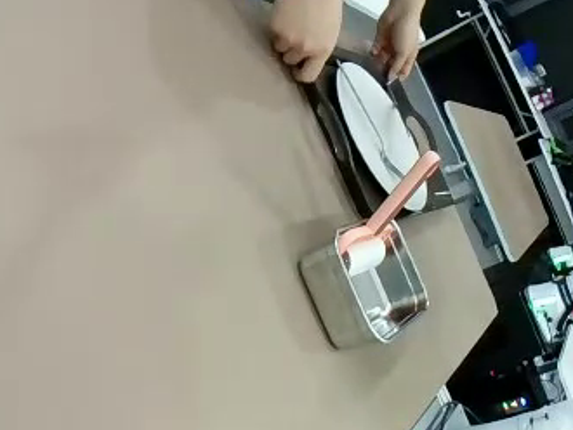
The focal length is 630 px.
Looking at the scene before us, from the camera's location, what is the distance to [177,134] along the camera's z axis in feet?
1.875

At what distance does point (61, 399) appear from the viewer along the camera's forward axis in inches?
14.10

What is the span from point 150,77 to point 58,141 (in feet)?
0.490

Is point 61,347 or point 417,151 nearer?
point 61,347

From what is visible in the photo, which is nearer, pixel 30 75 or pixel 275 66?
pixel 30 75

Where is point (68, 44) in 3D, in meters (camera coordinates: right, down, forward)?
(-0.183, -0.144, 0.495)

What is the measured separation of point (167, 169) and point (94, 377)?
209 mm

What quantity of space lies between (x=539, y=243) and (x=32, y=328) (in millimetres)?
2530

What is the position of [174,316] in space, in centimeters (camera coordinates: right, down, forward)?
(-8.6, 7.6, 47.0)

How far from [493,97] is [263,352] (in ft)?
12.752

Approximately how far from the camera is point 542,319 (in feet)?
6.682

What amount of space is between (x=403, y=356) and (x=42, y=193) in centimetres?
49.5

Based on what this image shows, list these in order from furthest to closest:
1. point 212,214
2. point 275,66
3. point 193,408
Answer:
point 275,66, point 212,214, point 193,408

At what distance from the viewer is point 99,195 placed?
0.460 metres

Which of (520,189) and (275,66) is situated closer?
(275,66)

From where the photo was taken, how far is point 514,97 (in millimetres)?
3901

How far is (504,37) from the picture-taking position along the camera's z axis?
3831 millimetres

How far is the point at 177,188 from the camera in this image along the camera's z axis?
1.766ft

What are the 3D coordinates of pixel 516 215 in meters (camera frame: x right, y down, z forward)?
(0.860, -0.006, 2.261)

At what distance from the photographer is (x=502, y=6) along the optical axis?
3.903m

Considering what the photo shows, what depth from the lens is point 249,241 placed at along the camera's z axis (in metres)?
0.593

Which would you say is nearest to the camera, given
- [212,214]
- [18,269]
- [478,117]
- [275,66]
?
[18,269]

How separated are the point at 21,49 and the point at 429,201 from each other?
2.460 ft
